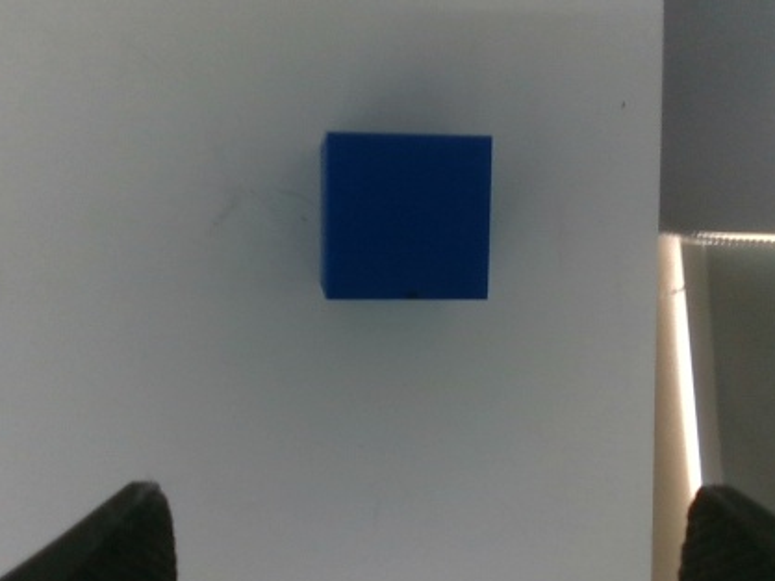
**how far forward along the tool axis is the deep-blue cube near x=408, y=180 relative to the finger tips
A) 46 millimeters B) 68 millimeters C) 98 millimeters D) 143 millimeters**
D)

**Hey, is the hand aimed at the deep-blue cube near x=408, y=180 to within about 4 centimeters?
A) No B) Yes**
B)

